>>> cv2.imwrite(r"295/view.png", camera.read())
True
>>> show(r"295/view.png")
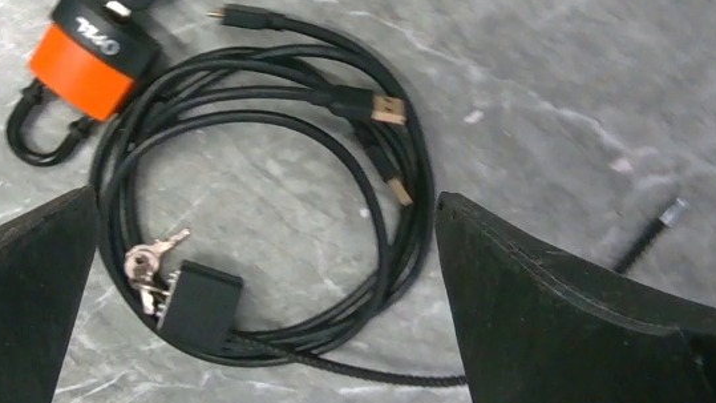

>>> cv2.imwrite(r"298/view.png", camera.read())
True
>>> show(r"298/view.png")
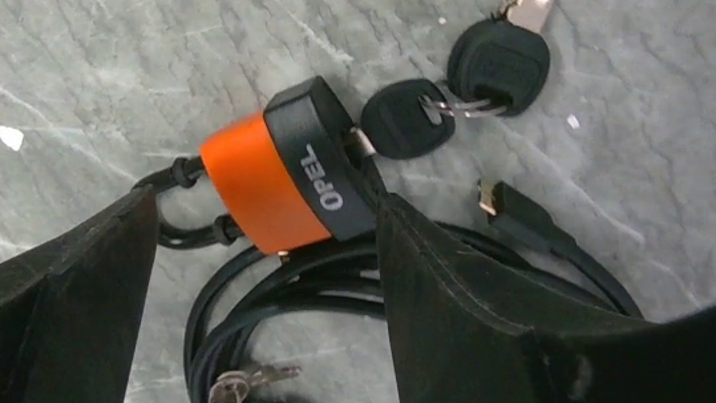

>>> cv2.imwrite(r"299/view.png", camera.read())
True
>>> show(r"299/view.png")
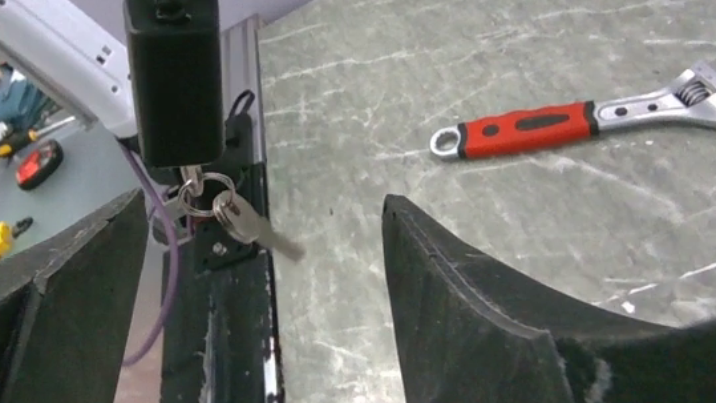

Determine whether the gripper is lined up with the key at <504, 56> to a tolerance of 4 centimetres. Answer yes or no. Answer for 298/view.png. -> No
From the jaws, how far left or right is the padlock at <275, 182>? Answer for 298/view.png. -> 0.3 centimetres right
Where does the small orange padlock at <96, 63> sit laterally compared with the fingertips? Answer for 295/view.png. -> 7.5 centimetres left
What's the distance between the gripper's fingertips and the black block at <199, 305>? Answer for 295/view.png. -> About 13.4 centimetres
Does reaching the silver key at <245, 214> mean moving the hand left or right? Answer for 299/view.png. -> Left
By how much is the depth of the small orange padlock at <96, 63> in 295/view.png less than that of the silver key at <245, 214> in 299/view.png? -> 34.3 centimetres
